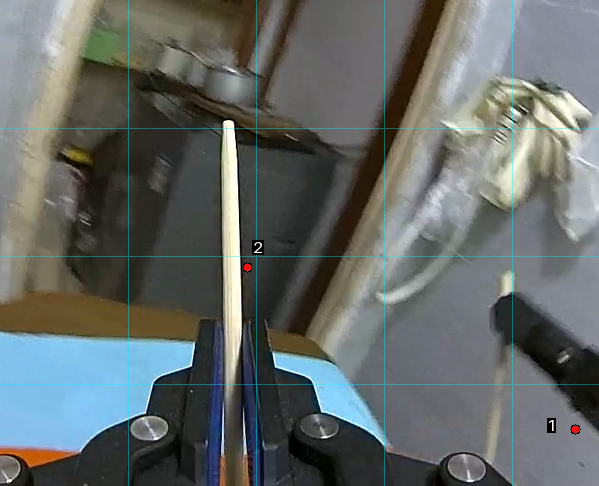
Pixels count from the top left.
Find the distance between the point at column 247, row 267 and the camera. 139cm.
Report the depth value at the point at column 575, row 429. 71cm.
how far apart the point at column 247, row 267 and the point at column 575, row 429 98cm.
